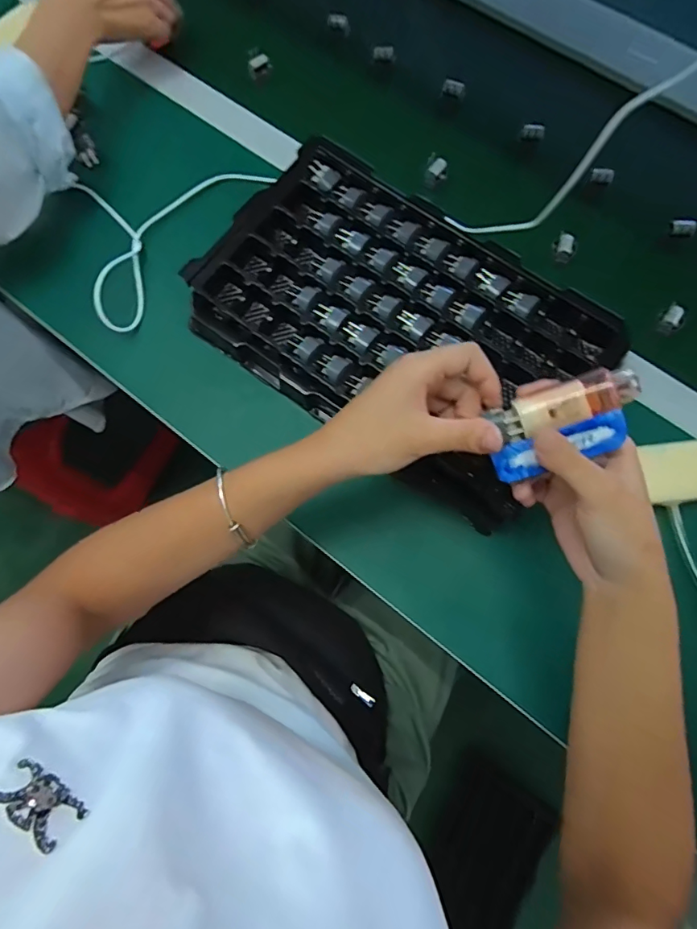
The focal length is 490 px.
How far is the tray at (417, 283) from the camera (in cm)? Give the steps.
Edges: (179, 273), (514, 502)
Physical size ≈ 37.5 cm
Apparent size = √((514 − 179)² + (502 − 273)²) = 406 px
Distance from the camera = focal length × physical size ÷ apparent size = 490 × 37.5 ÷ 406 = 45.3 cm
